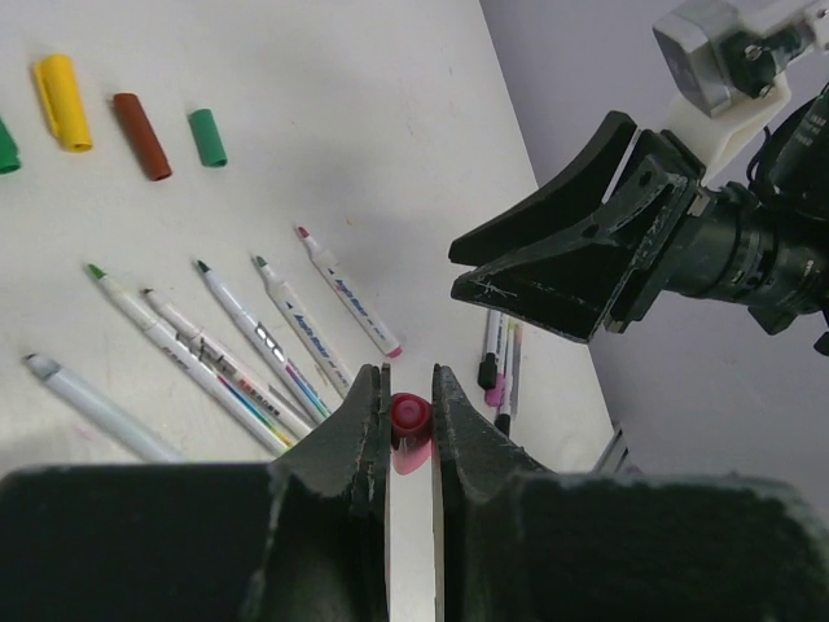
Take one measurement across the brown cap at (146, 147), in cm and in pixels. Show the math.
True size ≈ 4.4 cm
Edge pixels: (120, 93), (161, 178)
Apparent size = √((161 − 120)² + (178 − 93)²) = 94 px
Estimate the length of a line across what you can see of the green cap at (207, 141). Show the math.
True size ≈ 3.2 cm
Edge pixels: (197, 110), (216, 165)
Apparent size = √((216 − 197)² + (165 − 110)²) = 58 px
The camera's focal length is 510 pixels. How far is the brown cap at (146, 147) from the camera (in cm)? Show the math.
Depth = focal length × true size ÷ apparent size = 510 × 4.4 ÷ 94 = 23.9 cm
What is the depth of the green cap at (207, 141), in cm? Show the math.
Depth = focal length × true size ÷ apparent size = 510 × 3.2 ÷ 58 = 28.1 cm
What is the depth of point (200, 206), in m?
0.27
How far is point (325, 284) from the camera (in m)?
0.34
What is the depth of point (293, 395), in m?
0.29
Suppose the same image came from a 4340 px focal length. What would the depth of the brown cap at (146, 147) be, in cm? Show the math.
Depth = focal length × true size ÷ apparent size = 4340 × 4.4 ÷ 94 = 203.1 cm
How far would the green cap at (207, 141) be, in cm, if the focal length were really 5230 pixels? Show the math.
Depth = focal length × true size ÷ apparent size = 5230 × 3.2 ÷ 58 = 288.6 cm
